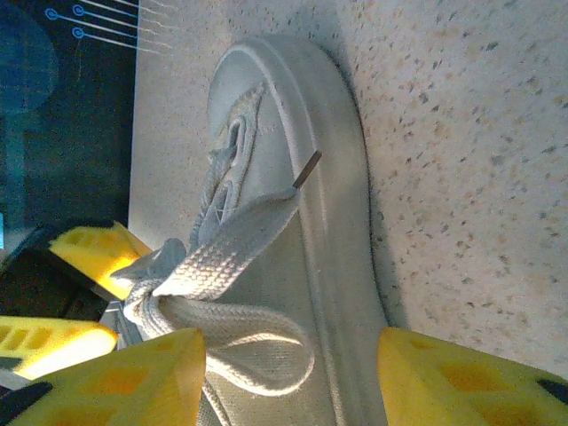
(1) Which of the thin aglet or the shoe leaves more empty space between itself and the top of the image?
Solution: The shoe
(2) If someone viewed this photo upside down, would the thin aglet look lower than the shoe to them?
Solution: Yes
